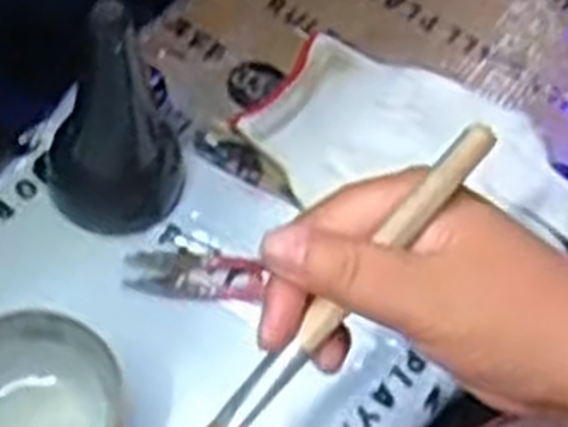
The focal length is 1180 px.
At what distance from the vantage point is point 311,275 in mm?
381

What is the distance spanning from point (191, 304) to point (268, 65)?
15.7cm

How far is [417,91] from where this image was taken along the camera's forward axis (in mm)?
657

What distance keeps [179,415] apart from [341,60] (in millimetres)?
223

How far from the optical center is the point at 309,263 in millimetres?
380

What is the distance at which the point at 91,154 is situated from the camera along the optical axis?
0.570 metres

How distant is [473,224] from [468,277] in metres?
0.020

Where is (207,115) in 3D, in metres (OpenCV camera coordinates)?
(-0.042, -0.054, 0.647)

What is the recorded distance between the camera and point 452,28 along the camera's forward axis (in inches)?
27.48

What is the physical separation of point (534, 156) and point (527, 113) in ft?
0.106

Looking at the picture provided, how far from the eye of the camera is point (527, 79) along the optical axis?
2.248 feet

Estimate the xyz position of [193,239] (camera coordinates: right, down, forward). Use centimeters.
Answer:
(-4.6, 1.4, 60.6)

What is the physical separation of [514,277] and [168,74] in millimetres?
318

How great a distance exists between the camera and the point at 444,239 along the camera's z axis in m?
0.390

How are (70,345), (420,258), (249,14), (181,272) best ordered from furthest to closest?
1. (249,14)
2. (181,272)
3. (70,345)
4. (420,258)

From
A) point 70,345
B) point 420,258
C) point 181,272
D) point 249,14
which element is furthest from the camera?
point 249,14

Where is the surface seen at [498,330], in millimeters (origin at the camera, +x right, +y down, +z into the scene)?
(67, 37, 382)

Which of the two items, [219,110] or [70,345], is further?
[219,110]

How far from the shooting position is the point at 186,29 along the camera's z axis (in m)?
0.673

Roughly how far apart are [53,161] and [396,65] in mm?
197

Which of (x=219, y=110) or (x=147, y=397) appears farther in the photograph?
(x=219, y=110)

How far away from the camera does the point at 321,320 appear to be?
15.53 inches

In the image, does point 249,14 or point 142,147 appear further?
point 249,14
